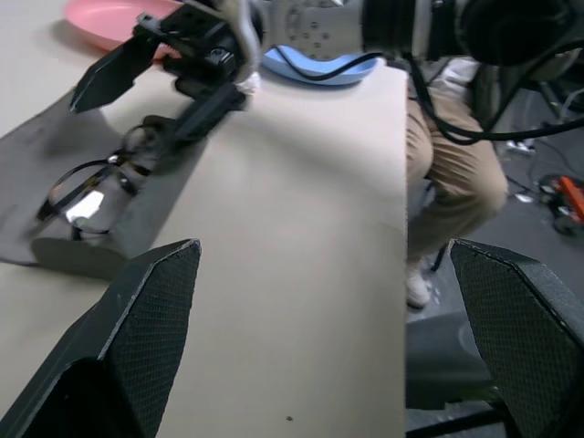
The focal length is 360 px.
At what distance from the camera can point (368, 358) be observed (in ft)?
0.673

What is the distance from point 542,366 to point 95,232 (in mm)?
215

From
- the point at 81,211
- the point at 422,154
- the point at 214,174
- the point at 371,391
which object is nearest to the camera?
the point at 371,391

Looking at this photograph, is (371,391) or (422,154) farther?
(422,154)

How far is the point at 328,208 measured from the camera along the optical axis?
0.973 feet

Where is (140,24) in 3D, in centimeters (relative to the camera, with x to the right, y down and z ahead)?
(-10.3, -13.3, 24.2)

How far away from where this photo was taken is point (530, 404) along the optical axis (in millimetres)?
68

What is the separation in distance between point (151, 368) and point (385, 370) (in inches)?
6.50

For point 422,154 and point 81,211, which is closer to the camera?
point 81,211

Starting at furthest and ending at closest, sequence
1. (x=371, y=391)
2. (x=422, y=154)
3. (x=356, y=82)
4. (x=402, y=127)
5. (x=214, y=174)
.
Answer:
(x=422, y=154)
(x=356, y=82)
(x=402, y=127)
(x=214, y=174)
(x=371, y=391)

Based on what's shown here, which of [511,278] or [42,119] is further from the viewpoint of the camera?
[42,119]

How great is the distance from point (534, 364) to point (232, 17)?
0.269 m

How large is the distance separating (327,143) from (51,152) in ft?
0.786

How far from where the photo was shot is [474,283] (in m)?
0.091

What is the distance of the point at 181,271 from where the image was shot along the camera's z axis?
87 mm

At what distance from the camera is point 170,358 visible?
0.254 ft

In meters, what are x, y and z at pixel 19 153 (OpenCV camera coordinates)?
(-0.175, -0.043, 0.228)

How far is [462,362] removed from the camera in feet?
1.208

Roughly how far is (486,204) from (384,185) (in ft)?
2.332

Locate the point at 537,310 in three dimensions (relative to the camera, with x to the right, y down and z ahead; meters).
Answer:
(0.045, 0.017, 0.066)

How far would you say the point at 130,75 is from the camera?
0.250 metres

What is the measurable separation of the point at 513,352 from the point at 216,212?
223 millimetres

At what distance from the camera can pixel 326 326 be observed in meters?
0.216
